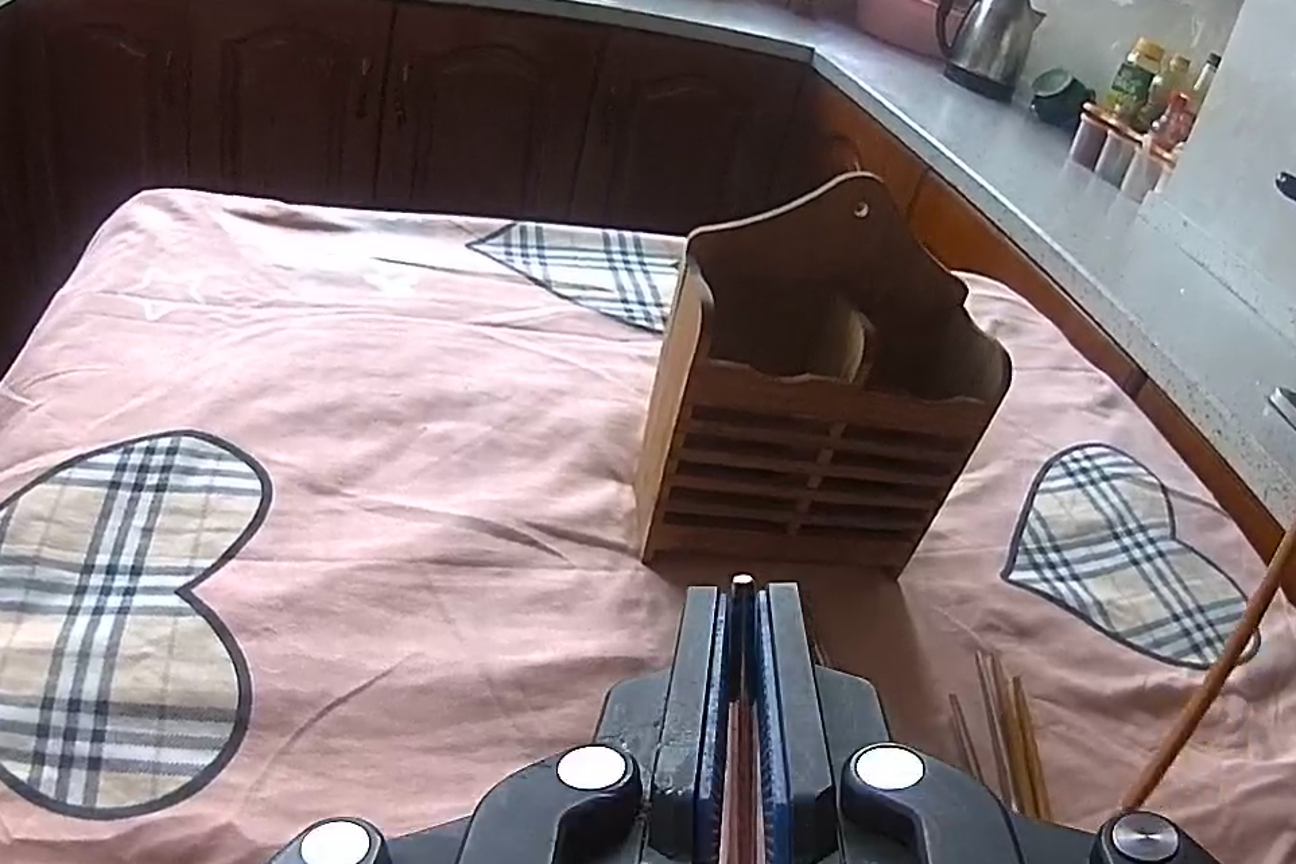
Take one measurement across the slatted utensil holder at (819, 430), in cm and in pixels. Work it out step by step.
Real size ~ 20.0 cm
Edges: (804, 577), (856, 172)
Size in the image = sqrt((856 - 804)**2 + (577 - 172)**2) = 408 px
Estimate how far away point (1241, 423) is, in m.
0.591
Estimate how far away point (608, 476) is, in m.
0.429
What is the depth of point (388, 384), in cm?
43.5
